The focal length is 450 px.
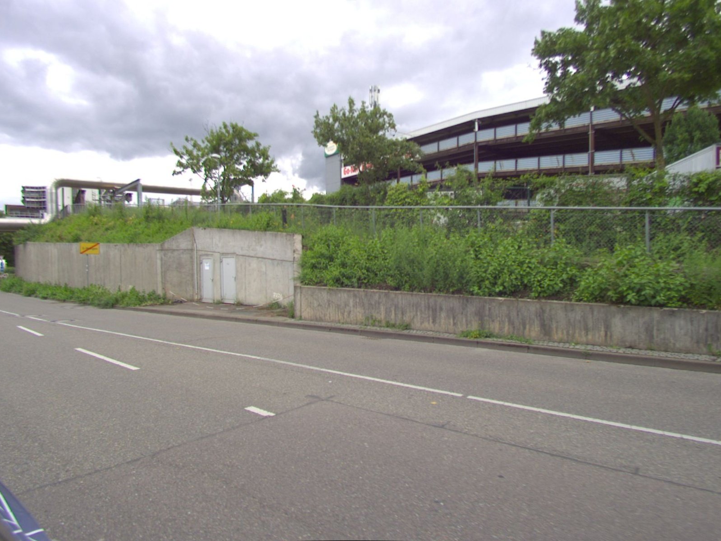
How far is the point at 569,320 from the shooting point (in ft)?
28.1

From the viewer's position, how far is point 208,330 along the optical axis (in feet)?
36.9

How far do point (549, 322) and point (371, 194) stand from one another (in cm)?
1170

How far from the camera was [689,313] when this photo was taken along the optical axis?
742cm

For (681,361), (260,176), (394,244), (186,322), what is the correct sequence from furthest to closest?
(260,176) > (186,322) > (394,244) > (681,361)

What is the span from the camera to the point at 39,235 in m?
35.3

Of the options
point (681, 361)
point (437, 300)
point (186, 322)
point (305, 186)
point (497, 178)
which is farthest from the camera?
point (305, 186)

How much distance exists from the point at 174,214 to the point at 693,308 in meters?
23.0

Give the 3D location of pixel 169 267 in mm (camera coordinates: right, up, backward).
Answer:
(-8481, 120, -19825)

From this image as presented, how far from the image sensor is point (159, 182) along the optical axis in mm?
45896

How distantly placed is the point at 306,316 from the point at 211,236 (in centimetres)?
818

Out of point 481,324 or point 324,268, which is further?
point 324,268

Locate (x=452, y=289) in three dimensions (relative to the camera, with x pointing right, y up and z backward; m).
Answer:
(2.13, -0.43, -10.43)

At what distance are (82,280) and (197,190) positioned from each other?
2379 cm

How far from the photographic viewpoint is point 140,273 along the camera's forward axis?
21074 millimetres

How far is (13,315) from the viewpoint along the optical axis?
49.8 feet

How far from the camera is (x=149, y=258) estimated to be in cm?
2042

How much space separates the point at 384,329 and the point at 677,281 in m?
5.73

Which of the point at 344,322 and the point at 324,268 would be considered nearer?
the point at 344,322

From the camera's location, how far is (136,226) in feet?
84.5

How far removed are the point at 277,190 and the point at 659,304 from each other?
73.2 ft

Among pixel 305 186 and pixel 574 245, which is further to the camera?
pixel 305 186

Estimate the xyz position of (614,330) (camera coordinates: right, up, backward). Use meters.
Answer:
(4.54, -1.04, -8.09)
